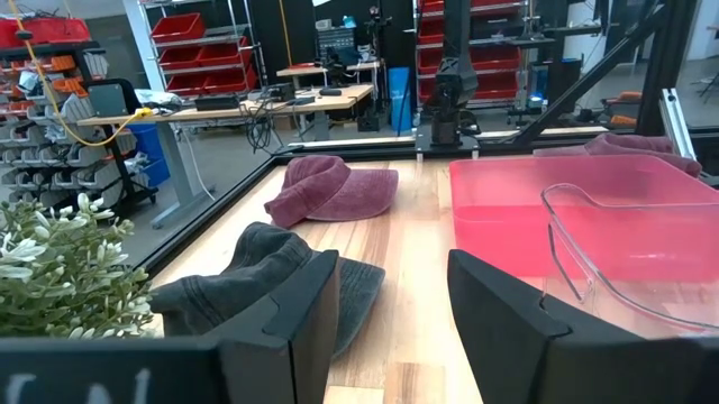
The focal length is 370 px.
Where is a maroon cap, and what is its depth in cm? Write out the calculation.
Location: (330, 192)
Edge pixels: (279, 194), (397, 179)
Size in the image = √((397 - 279)² + (194 - 179)²) = 119 px
True size ≈ 17.5 cm
Distance from the camera = focal length × true size / size in the image = 370 × 17.5 / 119 = 54.4 cm
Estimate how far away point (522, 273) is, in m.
0.371
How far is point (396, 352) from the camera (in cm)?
30.0
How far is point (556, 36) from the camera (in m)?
3.321
